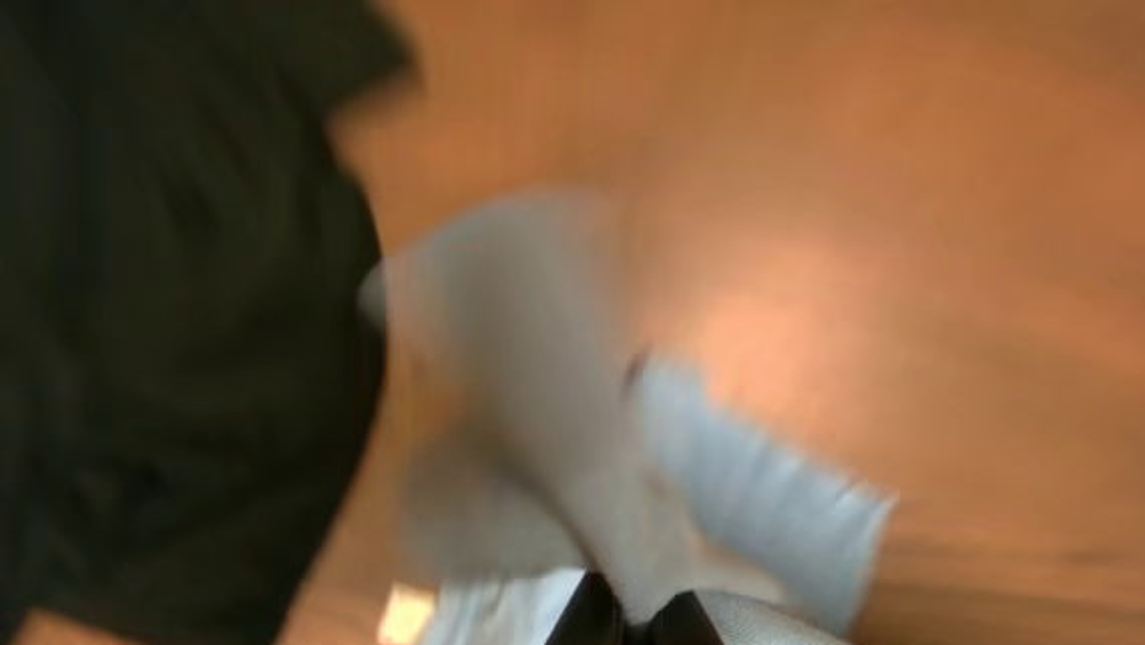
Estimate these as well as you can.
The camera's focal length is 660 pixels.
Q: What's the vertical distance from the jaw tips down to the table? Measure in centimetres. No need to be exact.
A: around 23 cm
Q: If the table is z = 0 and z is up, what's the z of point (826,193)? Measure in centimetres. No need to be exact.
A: around 0 cm
